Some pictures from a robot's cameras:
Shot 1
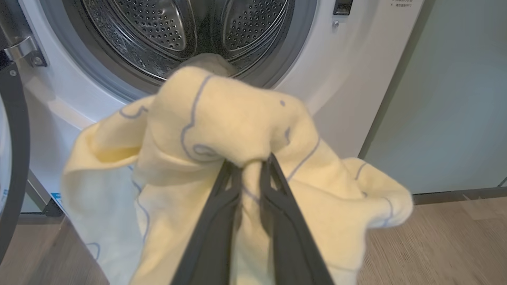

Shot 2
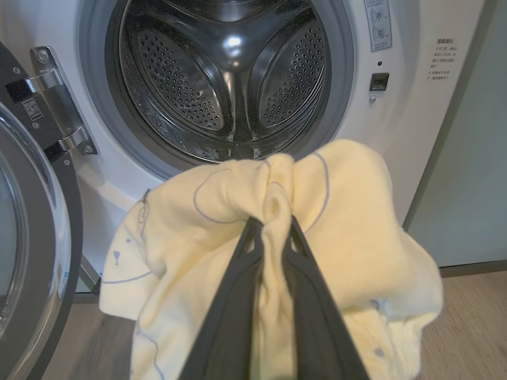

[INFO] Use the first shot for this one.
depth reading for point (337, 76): 37.5 cm.
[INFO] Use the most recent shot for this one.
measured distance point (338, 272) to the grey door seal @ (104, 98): 36.0 cm.
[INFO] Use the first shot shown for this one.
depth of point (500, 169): 59.0 cm.
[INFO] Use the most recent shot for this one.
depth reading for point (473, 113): 32.5 cm.
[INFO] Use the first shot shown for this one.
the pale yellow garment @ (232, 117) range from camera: 8.5 cm.
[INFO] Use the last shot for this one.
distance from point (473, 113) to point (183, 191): 40.7 cm.
